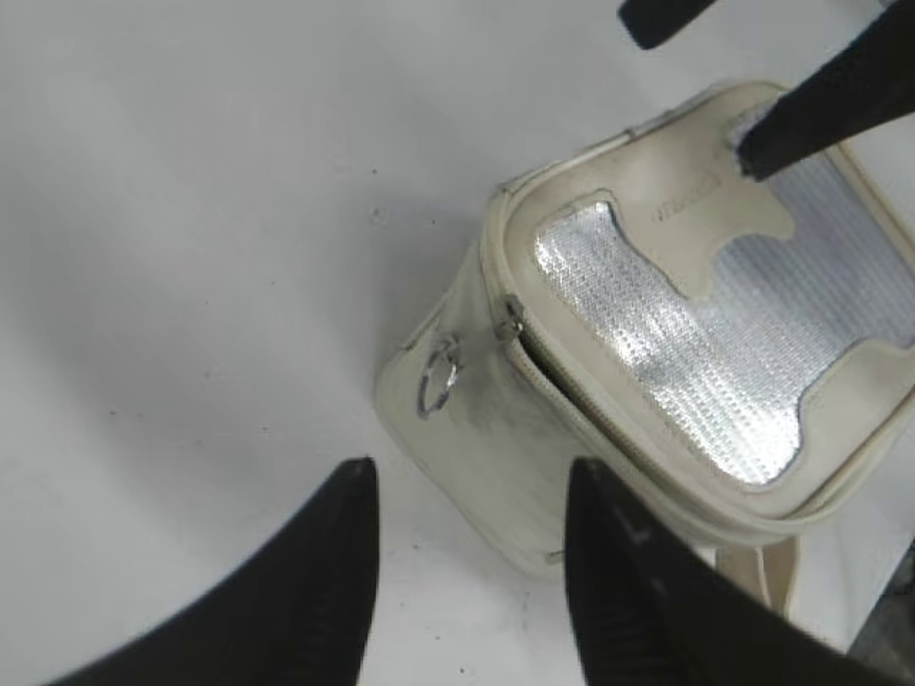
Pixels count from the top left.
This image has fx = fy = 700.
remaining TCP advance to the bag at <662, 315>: 11.6 cm
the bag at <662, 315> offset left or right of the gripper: 6.3 cm to the right
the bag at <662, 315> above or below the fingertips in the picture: above
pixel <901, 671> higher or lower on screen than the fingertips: lower
